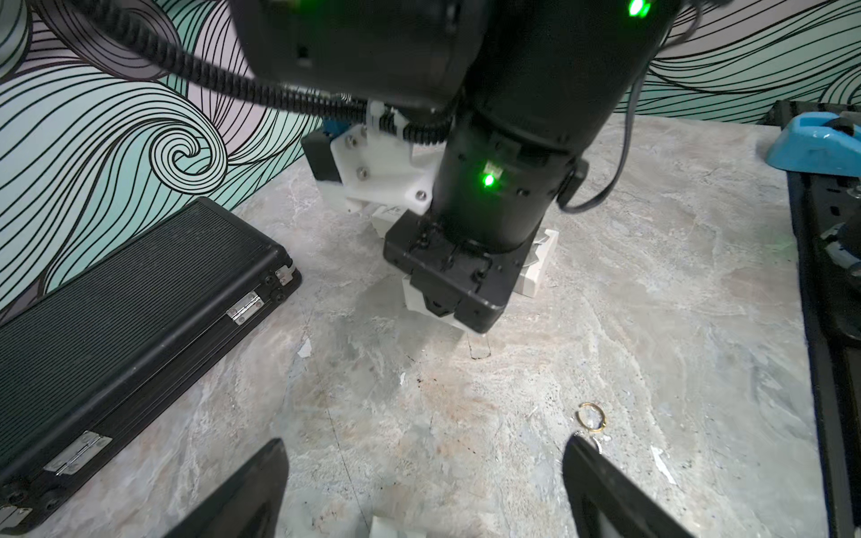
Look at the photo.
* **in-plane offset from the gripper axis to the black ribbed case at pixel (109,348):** Left 293 millimeters, down 95 millimeters
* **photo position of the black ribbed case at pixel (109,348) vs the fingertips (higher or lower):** Higher
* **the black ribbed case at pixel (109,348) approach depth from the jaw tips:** 158 millimeters
